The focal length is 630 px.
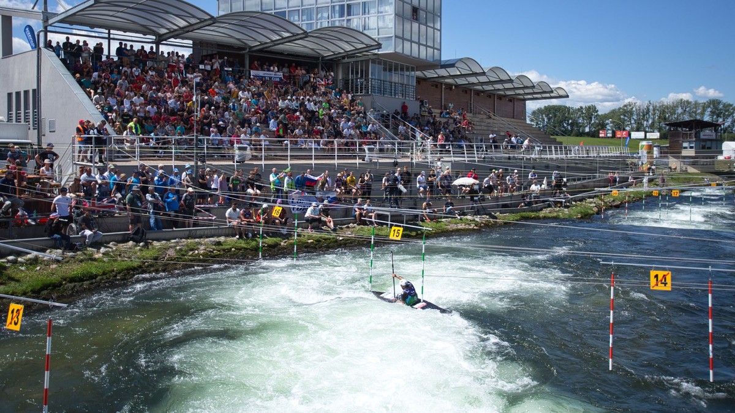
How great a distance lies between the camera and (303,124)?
31.4 meters

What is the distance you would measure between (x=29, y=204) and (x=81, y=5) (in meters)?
11.8

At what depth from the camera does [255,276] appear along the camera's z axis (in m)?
18.5

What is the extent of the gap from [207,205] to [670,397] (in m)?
15.4

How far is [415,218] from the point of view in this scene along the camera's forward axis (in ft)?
91.2

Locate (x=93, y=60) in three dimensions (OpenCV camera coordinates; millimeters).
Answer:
(-12275, -6528, 28016)

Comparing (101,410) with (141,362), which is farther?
(141,362)

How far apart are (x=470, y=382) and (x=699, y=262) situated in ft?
46.9

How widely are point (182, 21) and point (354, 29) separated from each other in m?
9.66

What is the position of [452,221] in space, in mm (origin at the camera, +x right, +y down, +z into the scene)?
(3940, 678, 28844)

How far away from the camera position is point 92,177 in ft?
63.2

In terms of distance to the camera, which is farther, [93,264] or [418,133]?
[418,133]

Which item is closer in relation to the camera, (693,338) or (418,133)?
(693,338)

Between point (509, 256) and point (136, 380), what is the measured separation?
597 inches

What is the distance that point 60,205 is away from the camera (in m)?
17.5

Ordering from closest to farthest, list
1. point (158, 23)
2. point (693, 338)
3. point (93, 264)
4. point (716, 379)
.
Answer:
point (716, 379), point (693, 338), point (93, 264), point (158, 23)

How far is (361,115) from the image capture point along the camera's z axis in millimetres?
36906

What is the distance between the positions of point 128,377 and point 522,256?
50.9 ft

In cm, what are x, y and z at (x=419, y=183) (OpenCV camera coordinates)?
(236, -105, 2820)

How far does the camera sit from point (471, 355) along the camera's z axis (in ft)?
42.2

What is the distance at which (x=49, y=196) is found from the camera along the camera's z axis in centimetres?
1867

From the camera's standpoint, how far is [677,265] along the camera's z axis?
21531mm

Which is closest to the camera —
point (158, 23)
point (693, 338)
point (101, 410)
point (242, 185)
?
point (101, 410)
